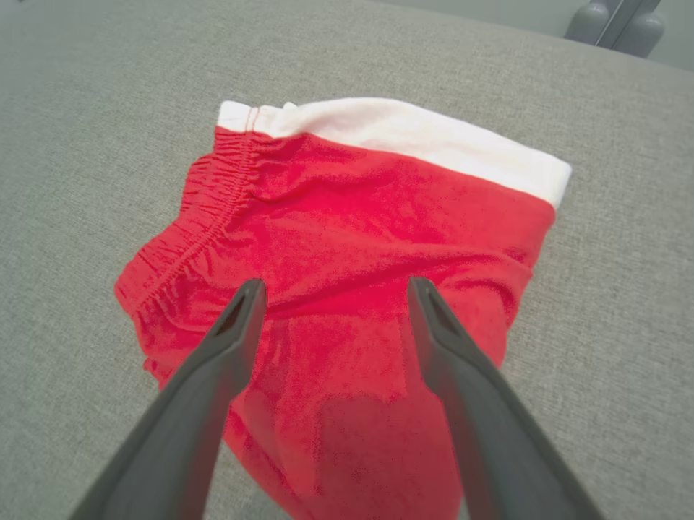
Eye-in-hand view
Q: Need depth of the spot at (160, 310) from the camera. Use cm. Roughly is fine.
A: 14cm
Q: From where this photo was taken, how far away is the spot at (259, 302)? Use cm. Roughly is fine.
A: 10cm
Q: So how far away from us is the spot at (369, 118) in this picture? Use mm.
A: 158mm
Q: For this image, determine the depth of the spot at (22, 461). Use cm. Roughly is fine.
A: 16cm
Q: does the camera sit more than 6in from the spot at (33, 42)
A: Yes
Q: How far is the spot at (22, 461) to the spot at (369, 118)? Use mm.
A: 241mm
